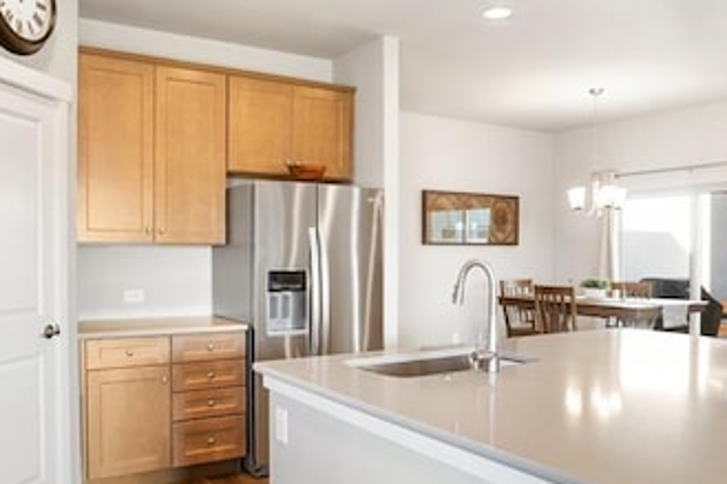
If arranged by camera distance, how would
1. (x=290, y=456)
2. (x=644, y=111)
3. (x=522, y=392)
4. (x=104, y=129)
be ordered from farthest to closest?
(x=644, y=111) → (x=104, y=129) → (x=290, y=456) → (x=522, y=392)

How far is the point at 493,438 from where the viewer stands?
143cm

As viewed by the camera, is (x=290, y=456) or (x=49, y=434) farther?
(x=49, y=434)

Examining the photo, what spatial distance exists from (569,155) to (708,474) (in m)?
6.66

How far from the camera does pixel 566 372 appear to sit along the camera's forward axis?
2210 millimetres

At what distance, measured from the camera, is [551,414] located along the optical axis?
1.63 meters

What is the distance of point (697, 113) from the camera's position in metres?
6.24

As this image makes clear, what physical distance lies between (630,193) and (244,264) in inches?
181

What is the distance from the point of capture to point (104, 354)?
3458 mm

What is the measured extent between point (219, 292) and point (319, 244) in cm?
82

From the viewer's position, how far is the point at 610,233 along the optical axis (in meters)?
6.86

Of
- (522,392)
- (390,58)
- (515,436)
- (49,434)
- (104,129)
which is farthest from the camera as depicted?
(390,58)

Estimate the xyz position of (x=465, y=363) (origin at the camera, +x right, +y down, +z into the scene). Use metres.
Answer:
(0.39, 0.47, 2.51)

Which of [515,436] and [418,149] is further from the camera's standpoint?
[418,149]

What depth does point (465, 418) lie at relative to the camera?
1.60 m

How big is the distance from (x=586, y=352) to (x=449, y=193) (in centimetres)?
428

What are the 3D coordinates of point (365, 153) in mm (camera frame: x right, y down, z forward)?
(11, -609, 4455)

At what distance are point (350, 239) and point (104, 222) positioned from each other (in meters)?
1.46

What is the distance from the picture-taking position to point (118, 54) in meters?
3.70

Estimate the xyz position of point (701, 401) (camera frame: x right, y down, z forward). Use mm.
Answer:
(925, 436, 1800)

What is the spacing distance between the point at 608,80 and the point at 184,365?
401cm

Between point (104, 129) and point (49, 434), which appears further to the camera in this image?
point (104, 129)

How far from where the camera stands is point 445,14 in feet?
12.7
